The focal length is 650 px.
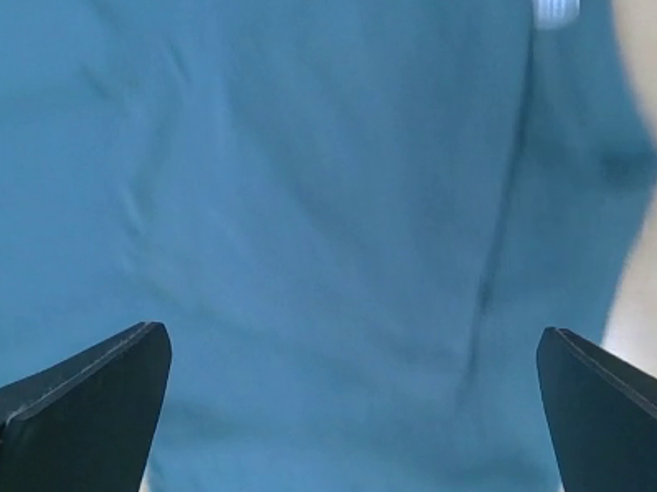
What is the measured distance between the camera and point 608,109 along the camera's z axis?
0.248 m

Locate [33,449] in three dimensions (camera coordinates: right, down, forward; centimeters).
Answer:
(-4.1, 2.8, 9.1)

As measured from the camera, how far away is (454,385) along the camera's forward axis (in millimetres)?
291

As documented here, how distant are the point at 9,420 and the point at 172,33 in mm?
282

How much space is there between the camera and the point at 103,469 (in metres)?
0.114

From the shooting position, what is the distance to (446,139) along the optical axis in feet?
0.913

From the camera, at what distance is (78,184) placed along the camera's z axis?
37.7 centimetres

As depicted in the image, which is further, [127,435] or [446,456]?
[446,456]

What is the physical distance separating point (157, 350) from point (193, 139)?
211mm

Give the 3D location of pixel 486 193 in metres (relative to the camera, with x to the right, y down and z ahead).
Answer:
(0.067, -0.022, 0.274)

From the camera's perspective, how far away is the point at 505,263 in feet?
0.898

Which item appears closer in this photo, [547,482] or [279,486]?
[547,482]

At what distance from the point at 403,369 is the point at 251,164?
0.407 ft

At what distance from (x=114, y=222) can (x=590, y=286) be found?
253mm

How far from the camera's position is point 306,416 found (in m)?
0.329

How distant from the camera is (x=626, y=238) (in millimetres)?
251

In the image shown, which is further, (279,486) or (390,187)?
(279,486)

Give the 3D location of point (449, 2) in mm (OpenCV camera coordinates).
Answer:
(51, -102, 270)

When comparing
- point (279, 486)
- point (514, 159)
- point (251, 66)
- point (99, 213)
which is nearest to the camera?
point (514, 159)

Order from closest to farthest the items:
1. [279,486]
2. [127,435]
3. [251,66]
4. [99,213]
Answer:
[127,435]
[251,66]
[279,486]
[99,213]

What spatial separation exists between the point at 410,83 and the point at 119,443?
0.207 metres

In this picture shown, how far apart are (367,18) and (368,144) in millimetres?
55

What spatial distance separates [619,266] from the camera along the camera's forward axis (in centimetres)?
25.4
